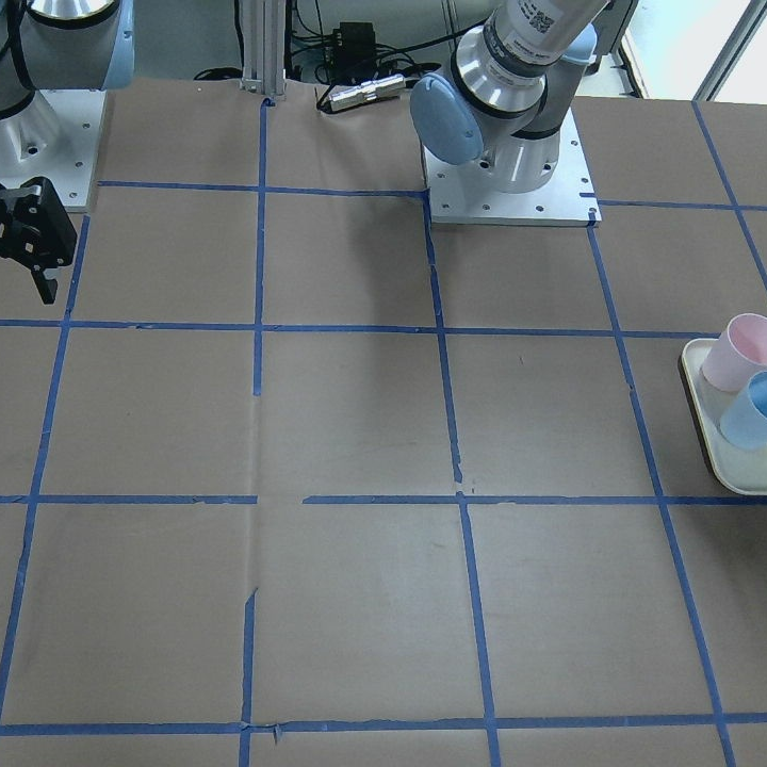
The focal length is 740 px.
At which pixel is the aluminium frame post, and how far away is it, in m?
(264, 38), 1.109 m
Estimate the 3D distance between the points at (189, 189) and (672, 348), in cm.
71.0
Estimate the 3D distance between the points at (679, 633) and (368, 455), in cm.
38.7
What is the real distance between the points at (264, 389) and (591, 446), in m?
0.408
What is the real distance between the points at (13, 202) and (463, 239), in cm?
71.1
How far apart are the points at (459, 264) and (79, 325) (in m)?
0.521
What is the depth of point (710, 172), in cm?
115.5
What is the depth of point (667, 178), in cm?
114.7
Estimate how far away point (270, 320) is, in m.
0.979
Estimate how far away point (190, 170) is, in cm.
110.0
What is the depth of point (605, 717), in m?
0.752
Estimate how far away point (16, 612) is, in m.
0.776
